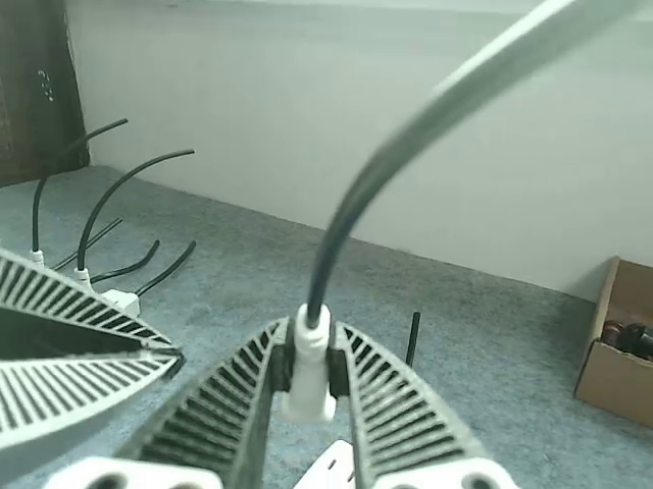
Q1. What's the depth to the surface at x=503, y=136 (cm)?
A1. Looks like 42.0 centimeters.

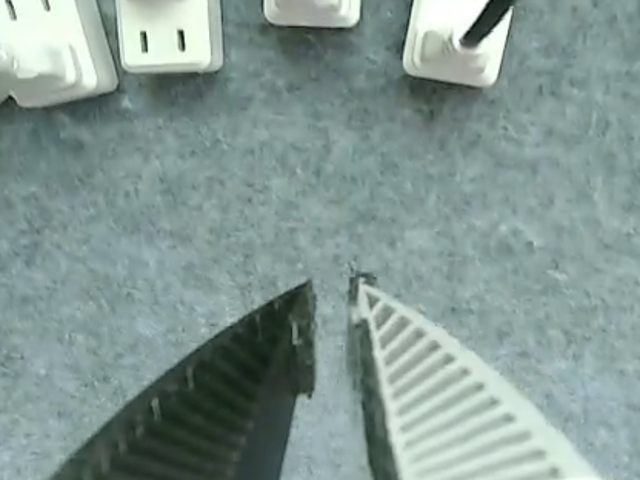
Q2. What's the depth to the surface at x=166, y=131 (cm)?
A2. Looks like 24.3 centimeters.

